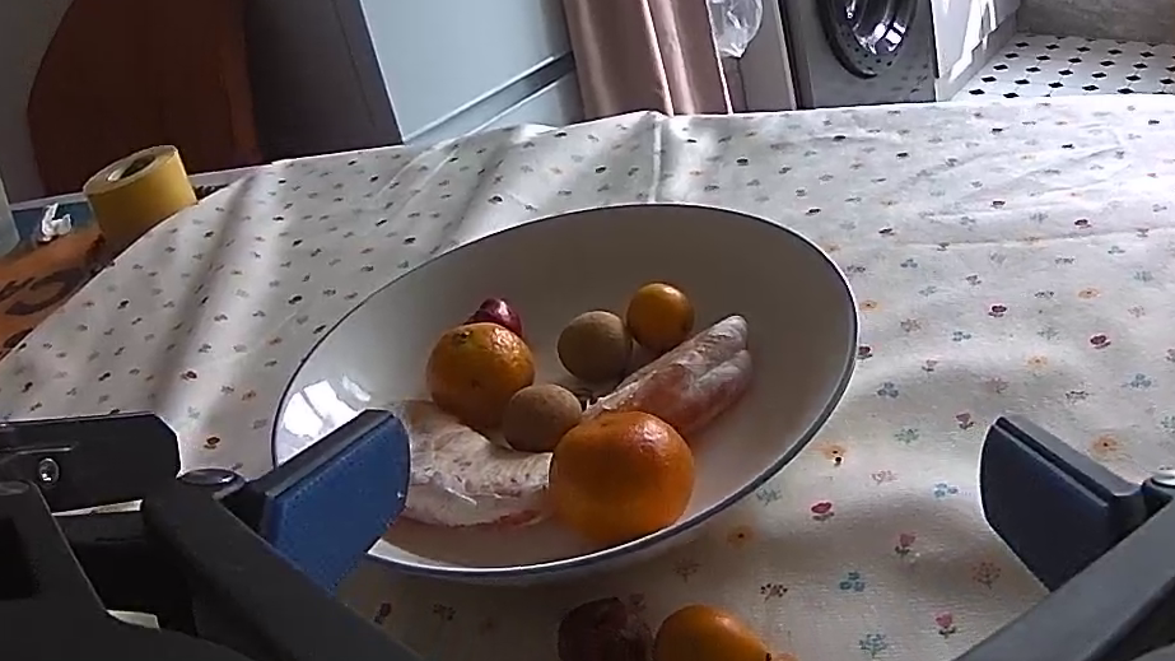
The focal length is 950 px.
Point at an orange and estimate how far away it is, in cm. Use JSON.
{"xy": [624, 466], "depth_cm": 25.6}
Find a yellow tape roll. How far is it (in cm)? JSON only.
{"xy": [143, 190], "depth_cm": 58.4}
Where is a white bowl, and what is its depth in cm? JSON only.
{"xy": [553, 265], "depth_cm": 39.7}
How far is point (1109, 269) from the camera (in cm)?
35.7
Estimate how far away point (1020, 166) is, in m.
0.458
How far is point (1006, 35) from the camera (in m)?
2.684
